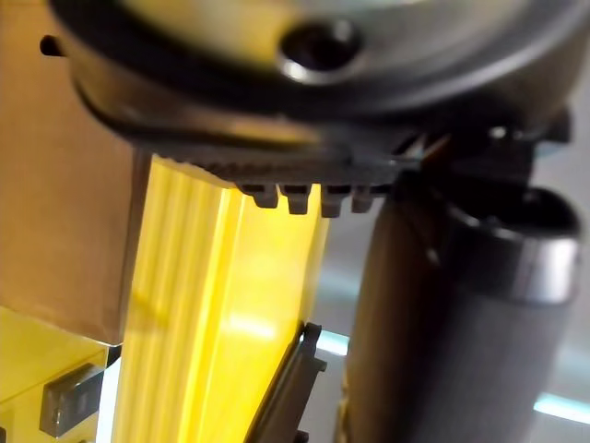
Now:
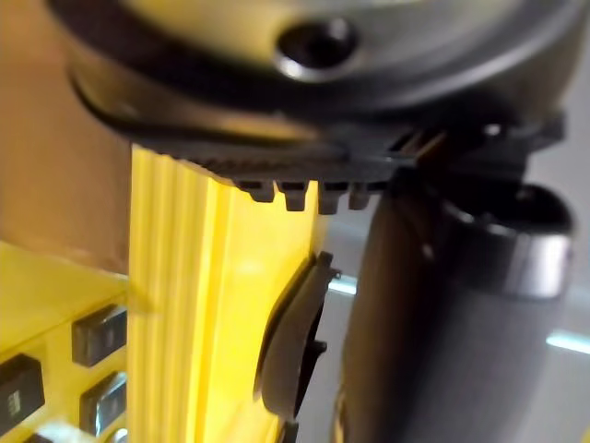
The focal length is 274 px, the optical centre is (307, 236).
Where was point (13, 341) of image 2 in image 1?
out of view
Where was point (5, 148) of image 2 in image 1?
[7, 215]
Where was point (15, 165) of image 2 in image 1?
[14, 231]
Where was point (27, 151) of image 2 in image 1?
[29, 220]
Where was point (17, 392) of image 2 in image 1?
out of view
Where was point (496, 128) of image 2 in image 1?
on the gripper
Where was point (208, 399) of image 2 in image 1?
out of view
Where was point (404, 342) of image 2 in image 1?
on the gripper
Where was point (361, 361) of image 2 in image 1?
on the gripper
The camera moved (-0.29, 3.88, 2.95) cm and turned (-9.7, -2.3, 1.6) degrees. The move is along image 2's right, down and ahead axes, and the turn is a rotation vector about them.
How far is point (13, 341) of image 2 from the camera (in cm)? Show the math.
In image 1: out of view, so can't triangulate
Depth ≈ 53.4 cm
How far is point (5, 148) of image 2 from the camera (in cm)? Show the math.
In image 1: (7, 215)
Lens distortion: too large to triangulate
Depth ≈ 40.0 cm
